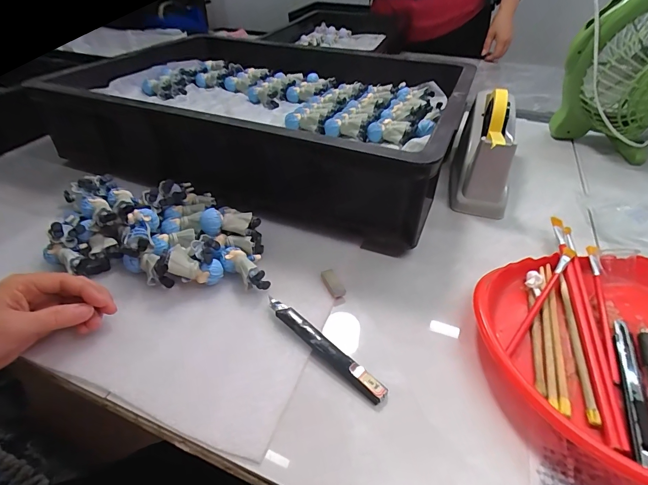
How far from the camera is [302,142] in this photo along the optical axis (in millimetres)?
386

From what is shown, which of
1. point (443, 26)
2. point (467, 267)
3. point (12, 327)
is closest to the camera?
point (12, 327)

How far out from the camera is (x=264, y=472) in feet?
0.84

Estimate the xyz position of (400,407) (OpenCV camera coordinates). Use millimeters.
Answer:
(62, 133, 293)

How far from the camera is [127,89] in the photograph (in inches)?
26.41

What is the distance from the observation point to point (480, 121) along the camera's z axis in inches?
20.93

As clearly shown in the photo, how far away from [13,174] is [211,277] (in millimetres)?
454

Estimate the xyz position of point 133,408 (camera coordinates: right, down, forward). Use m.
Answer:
(-0.152, 0.132, 0.290)

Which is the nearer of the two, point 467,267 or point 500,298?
point 500,298

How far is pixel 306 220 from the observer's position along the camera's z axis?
0.46 metres

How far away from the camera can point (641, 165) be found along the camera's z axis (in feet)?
1.99

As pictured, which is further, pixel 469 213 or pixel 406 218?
pixel 469 213

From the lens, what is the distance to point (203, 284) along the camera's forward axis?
0.38m

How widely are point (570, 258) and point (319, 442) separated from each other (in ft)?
1.06

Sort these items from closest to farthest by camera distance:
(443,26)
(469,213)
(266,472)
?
(266,472) < (469,213) < (443,26)

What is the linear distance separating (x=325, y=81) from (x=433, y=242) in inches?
15.80

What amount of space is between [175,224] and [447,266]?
0.32 metres

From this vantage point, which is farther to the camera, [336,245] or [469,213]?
[469,213]

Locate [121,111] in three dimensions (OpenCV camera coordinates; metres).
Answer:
(-0.265, -0.172, 0.476)

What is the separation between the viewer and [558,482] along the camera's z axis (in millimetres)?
252

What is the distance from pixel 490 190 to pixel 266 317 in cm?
33.0

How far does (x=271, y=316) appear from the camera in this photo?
0.35 m

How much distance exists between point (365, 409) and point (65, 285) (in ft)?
0.91
